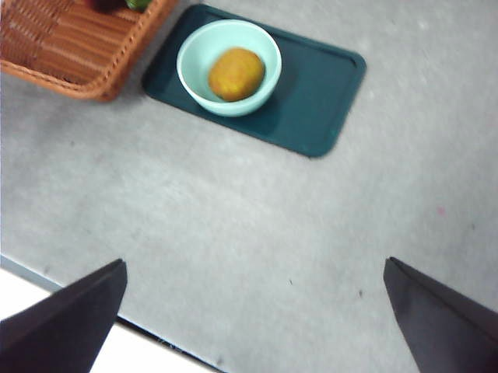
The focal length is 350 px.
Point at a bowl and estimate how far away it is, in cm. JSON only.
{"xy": [194, 65], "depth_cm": 42.9}
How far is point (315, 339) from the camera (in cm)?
36.2
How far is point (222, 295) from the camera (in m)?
0.380
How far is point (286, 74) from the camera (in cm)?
46.3
